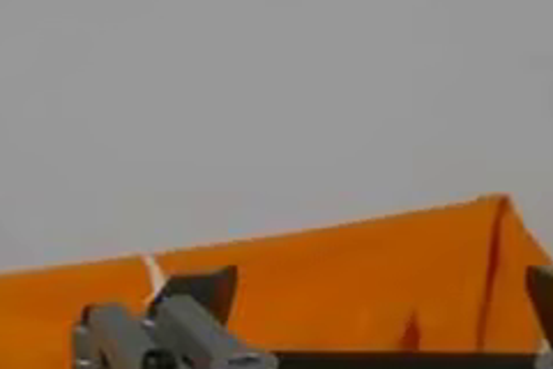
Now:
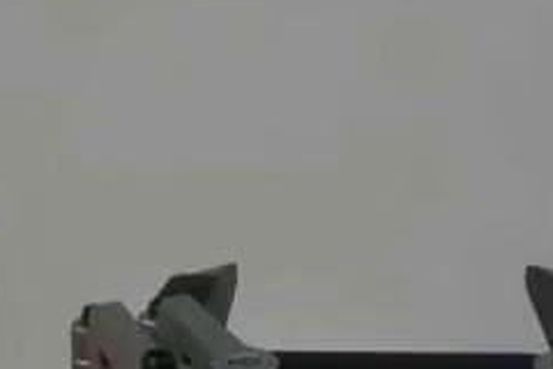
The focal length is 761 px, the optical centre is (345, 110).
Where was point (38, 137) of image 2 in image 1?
[66, 140]
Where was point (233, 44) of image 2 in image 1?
[261, 58]
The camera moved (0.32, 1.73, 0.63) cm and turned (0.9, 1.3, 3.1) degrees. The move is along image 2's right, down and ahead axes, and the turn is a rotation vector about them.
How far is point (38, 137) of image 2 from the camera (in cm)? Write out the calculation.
In image 1: (66, 140)
Lens distortion: small
Corrected for the turn = (66, 140) rotated by (-0.9, -1.3, -3.1) degrees = (48, 168)
Parallax in y = 168 - 137 = 31 px
Pixels from centre = 168 - 110 = 58 px
Depth = (focal length * move down - pixels from centre * move ahead) / parallax = (761 * 1.73 - 58 * 0.63) / 31 = (1316.53 - 36.54) / 31 = 1279.99 / 31 = 41.3 cm
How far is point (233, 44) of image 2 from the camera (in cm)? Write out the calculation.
In image 1: (261, 58)
Lens distortion: small
Corrected for the turn = (261, 58) rotated by (-0.9, -1.3, -3.1) degrees = (241, 75)
Parallax in y = 75 - 44 = 31 px
Pixels from centre = 75 - 110 = -35 px
Depth = (focal length * move down - pixels from centre * move ahead) / parallax = (761 * 1.73 - (-35) * 0.63) / 31 = (1316.53 - (-22.05)) / 31 = 1338.58 / 31 = 43.2 cm
